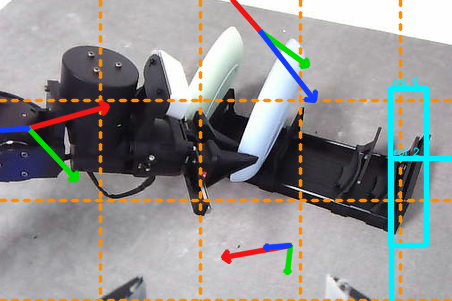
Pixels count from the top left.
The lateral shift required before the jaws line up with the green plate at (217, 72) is 3.2 cm left.
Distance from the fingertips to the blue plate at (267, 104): 34.5 cm.
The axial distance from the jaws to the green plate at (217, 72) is 41.6 cm.
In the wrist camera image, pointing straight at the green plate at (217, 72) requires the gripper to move up.
